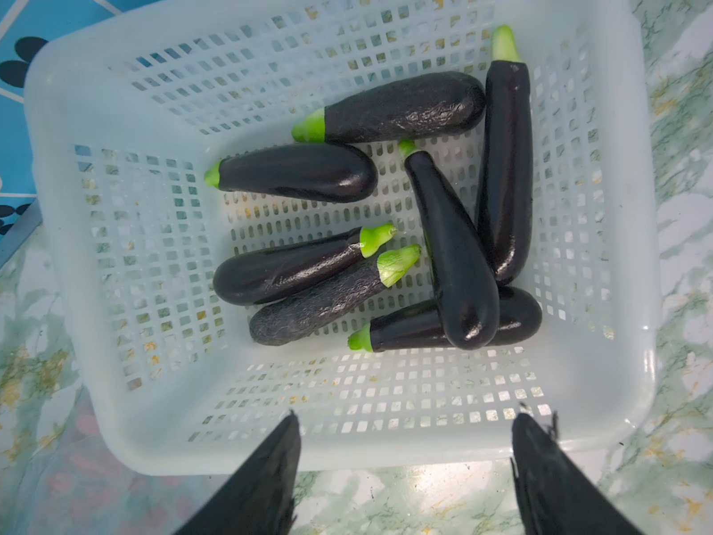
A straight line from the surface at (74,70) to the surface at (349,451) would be 11.1 in long.
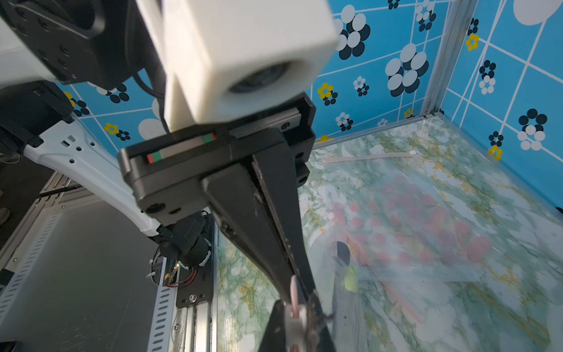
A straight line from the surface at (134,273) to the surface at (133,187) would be 21.5 in long.
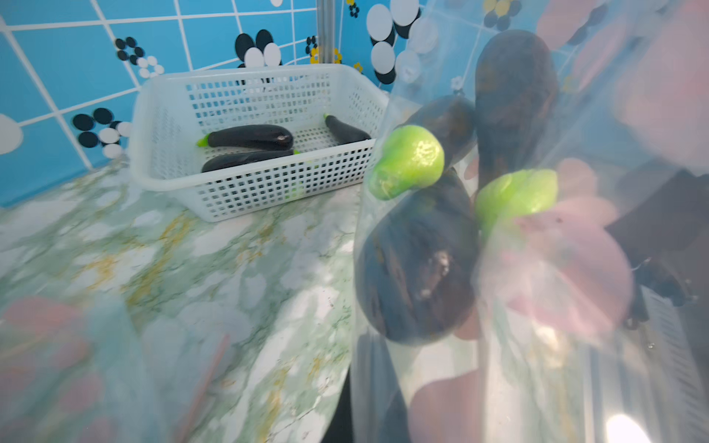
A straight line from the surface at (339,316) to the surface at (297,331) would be 1.9 in long.
